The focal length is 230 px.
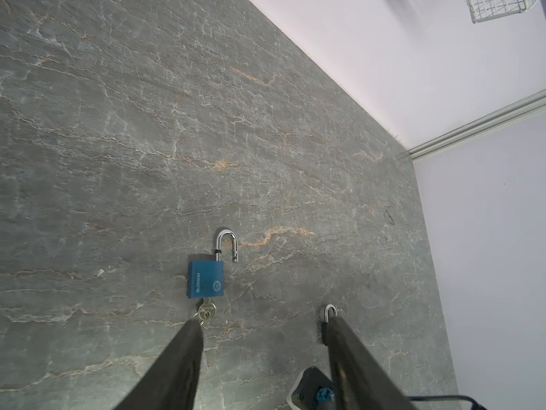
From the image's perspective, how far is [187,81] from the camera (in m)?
0.305

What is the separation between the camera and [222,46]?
1.203ft

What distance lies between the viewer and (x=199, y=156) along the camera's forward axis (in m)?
0.287

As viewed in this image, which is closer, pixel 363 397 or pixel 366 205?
pixel 363 397

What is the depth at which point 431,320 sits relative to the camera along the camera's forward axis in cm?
58.3

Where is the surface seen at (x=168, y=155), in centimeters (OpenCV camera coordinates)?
(-12.3, -5.5, 26.2)

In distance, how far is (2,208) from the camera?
0.165 metres

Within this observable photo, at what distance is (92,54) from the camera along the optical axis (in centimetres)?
23.6

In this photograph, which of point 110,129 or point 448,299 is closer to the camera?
point 110,129

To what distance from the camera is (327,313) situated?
0.353 metres

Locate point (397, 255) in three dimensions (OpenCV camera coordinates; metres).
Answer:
(0.291, 0.110, 0.560)

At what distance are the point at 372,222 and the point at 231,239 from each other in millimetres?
363

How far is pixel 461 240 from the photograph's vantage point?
687 millimetres

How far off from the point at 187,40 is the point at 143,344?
0.363 meters

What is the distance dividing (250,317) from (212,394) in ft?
0.256

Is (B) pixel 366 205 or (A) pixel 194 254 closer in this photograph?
(A) pixel 194 254

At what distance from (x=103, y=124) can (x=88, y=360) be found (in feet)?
0.659
